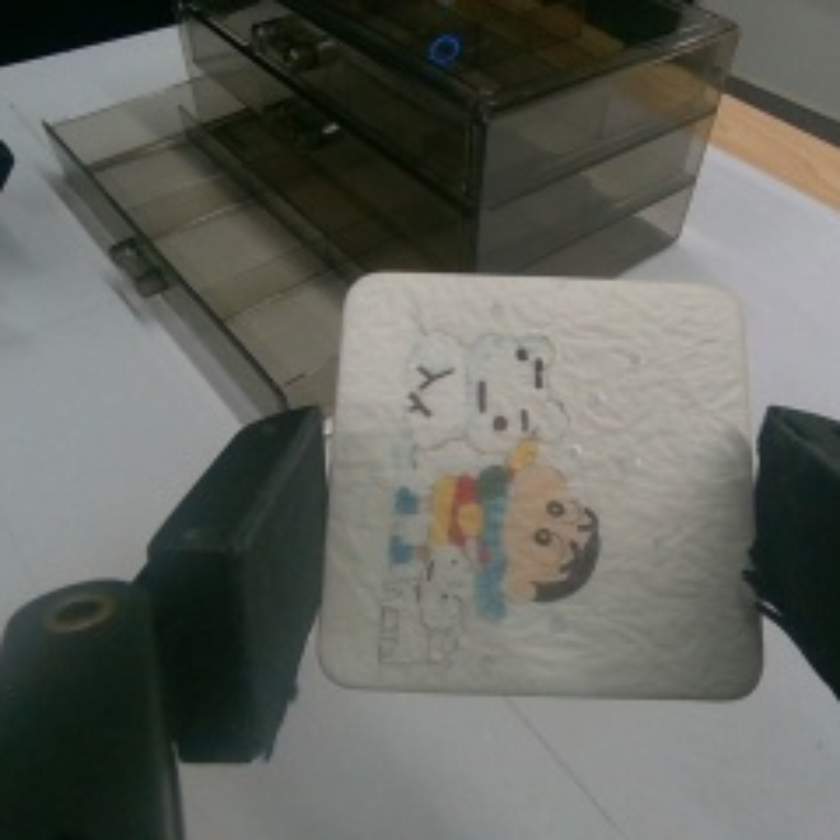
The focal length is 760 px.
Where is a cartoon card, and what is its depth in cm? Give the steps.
Position in the image: (540, 526)
Edge pixels: (331, 480), (751, 491)
Size in the image = sqrt((751 - 331)**2 + (491 - 480)**2) = 420 px
Real size ~ 5.3 cm
Distance = focal length * real size / size in the image = 760 * 5.3 / 420 = 9.6 cm
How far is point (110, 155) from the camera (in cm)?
38.7
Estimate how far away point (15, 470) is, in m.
0.265
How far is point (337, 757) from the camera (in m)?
0.206
